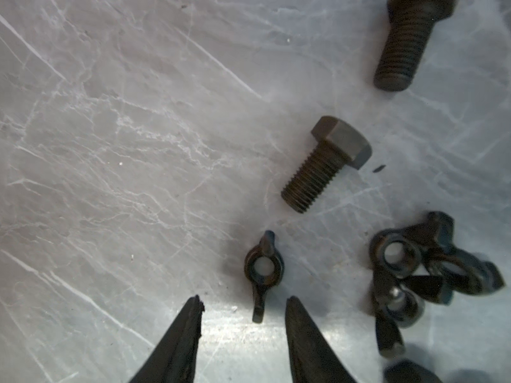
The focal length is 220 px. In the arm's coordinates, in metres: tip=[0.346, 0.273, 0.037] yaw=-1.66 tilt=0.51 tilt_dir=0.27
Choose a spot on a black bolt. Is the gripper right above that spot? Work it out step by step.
Black bolt: at (414, 16)
Where the gripper would land: (248, 287)
Gap right in the picture ≈ 0.072 m
Gap up in the picture ≈ 0.115 m
Picture right, in the arm's axes = (cos(yaw), sin(yaw)) = (cos(-1.66), sin(-1.66)) = (-0.089, -0.996)
Picture up, in the arm's axes = (-sin(yaw), cos(yaw)) = (0.996, -0.089)
Move = gap right × picture right + gap up × picture up = 0.072 × (-0.089, -0.996) + 0.115 × (0.996, -0.089) = (0.108, -0.082) m
New position = tip + move = (0.346, 0.273) + (0.108, -0.082) = (0.454, 0.191) m
Length of the move = √(0.108² + (-0.082)²) = 0.136 m
Lined up (within 0.02 m)? 0.136 ≥ 0.02, so no
